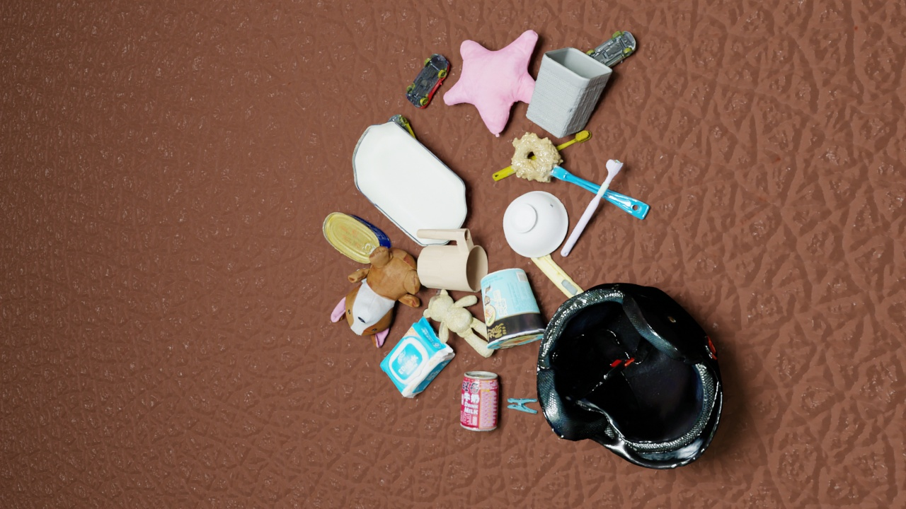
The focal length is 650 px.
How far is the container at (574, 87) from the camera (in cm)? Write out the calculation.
Endpoints: (583, 52), (545, 130)
True size ≈ 14.2 cm
Apparent size = √((583 - 545)² + (130 - 52)²) = 87 px
Distance from the camera = focal length · true size / apparent size = 650 · 14.2 / 87 = 106.1 cm
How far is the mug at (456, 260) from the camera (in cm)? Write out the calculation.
Endpoints: (417, 260), (488, 260)
True size ≈ 12.6 cm
Apparent size = 488 - 417 = 71 px
Distance from the camera = focal length · true size / apparent size = 650 · 12.6 / 71 = 115.4 cm
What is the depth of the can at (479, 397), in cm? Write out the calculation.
Endpoints: (481, 371), (478, 431)
True size ≈ 10.8 cm
Apparent size = √((481 - 478)² + (431 - 371)²) = 60 px
Distance from the camera = focal length · true size / apparent size = 650 · 10.8 / 60 = 117.0 cm
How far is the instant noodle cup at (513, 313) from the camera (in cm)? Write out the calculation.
Endpoints: (505, 269), (516, 346)
True size ≈ 13.3 cm
Apparent size = √((516 - 505)² + (346 - 269)²) = 78 px
Distance from the camera = focal length · true size / apparent size = 650 · 13.3 / 78 = 110.8 cm
